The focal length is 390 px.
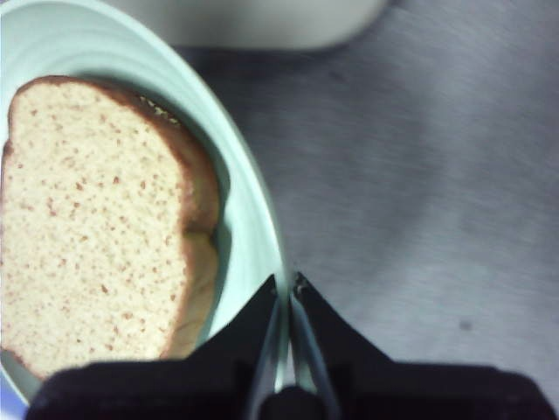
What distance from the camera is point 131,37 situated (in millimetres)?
141

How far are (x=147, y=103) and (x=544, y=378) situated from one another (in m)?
0.234

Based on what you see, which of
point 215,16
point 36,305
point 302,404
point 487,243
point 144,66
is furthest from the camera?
point 215,16

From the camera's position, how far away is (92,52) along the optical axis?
15.5cm

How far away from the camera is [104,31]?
144mm

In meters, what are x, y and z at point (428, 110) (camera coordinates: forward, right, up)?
(0.228, 0.082, 0.057)

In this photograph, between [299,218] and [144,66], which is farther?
[299,218]

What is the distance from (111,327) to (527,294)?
0.205 metres

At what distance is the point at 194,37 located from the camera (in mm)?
254

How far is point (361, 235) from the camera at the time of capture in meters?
0.236

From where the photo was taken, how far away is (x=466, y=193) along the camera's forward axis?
220 millimetres

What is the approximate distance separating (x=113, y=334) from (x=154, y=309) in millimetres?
25

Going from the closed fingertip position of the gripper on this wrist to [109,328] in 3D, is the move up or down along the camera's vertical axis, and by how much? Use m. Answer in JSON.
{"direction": "down", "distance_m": 0.024}

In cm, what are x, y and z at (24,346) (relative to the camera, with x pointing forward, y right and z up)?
(18.5, -12.3, -6.5)

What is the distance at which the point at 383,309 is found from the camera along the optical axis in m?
0.230

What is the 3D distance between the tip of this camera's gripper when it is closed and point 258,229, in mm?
27

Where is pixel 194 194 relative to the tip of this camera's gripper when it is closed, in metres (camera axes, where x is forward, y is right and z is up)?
(0.012, -0.034, 0.031)

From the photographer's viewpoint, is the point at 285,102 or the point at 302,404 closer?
the point at 302,404

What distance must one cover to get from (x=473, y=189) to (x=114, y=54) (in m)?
0.189

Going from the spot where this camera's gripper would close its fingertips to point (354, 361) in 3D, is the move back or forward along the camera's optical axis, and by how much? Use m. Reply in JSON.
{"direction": "back", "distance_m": 0.054}

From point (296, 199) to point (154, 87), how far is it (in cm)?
11.9

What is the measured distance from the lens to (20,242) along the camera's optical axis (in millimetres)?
176

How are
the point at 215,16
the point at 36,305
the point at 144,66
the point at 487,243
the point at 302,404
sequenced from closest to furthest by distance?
the point at 302,404, the point at 144,66, the point at 36,305, the point at 487,243, the point at 215,16

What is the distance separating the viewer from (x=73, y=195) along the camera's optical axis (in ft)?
0.530

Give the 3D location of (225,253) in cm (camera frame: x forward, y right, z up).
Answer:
(16.4, -2.5, -1.9)

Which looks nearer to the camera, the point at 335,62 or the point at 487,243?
the point at 487,243

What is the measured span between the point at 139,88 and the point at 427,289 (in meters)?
0.180
